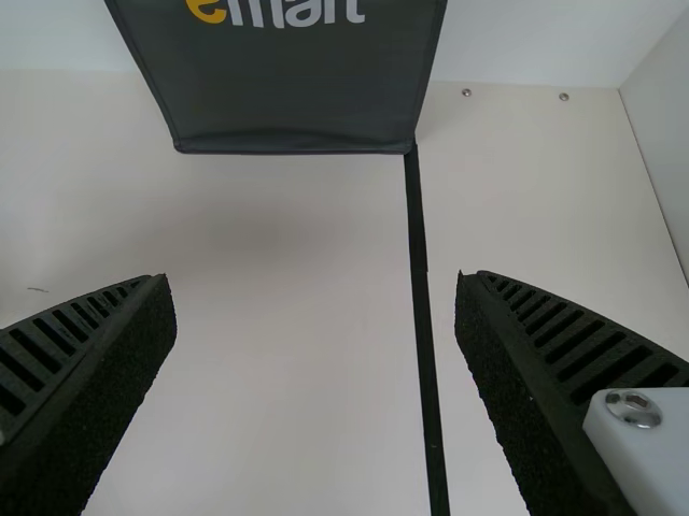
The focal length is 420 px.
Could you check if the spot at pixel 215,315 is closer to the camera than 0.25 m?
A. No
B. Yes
A. No
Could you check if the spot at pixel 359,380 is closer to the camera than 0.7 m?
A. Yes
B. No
A. Yes
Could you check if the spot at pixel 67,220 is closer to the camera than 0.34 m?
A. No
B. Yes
A. No
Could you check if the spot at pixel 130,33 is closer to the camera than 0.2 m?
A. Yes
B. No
B. No
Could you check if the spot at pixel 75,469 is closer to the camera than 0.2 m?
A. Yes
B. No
A. Yes
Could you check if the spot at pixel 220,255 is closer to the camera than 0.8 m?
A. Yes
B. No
A. Yes
